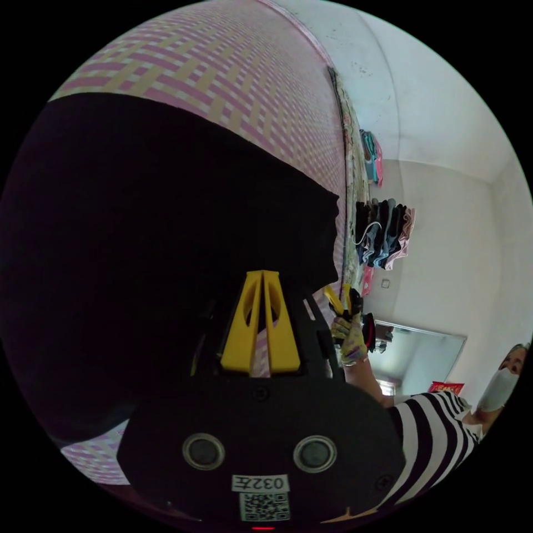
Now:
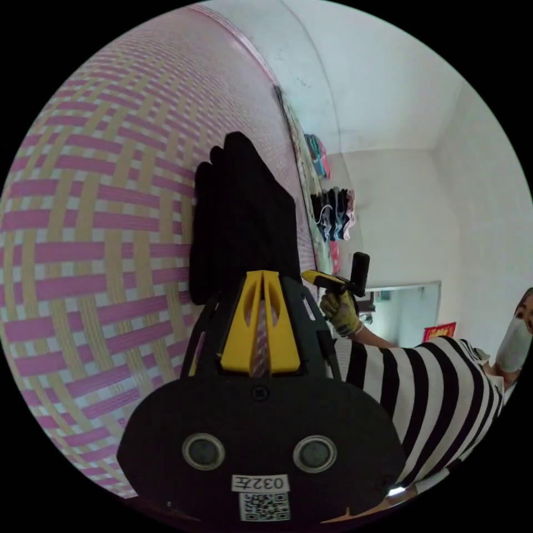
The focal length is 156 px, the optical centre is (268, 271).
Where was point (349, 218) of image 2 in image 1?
[400, 247]
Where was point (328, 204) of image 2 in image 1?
[378, 220]
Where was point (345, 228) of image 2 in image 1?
[390, 257]
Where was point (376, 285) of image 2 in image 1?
[400, 321]
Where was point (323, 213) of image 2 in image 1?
[368, 231]
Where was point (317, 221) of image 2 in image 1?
[358, 241]
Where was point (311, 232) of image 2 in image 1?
[345, 254]
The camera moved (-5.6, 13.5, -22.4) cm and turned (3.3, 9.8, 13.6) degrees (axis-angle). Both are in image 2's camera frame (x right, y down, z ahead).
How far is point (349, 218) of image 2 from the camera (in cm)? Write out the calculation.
Match in image 1: (400, 247)
Lens distortion: too large to triangulate
Depth ≈ 87.3 cm
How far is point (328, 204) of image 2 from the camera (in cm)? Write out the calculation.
Match in image 1: (378, 220)
Lens distortion: too large to triangulate
Depth ≈ 88.8 cm
